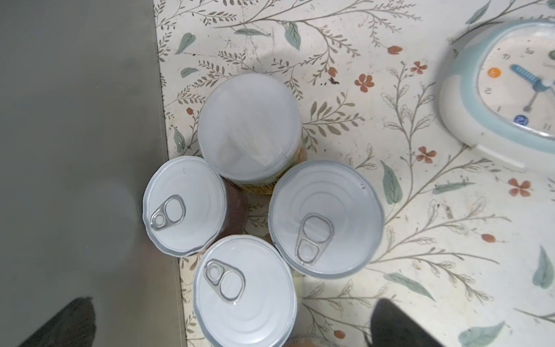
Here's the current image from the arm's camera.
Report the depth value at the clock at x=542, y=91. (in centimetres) About 22.6 cm.
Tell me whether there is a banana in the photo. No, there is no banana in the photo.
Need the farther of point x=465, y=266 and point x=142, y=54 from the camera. Point x=142, y=54.
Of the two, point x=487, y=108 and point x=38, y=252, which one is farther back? Point x=487, y=108.
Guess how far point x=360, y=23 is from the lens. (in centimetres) About 29.1 cm.
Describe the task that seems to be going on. The gripper seems to be positioned over a group of cans, perhaps to pick one up.
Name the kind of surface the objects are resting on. A floral-patterned tabletop or tablecloth.
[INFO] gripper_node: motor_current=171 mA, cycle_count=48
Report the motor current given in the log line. The motor current is 171 mA.
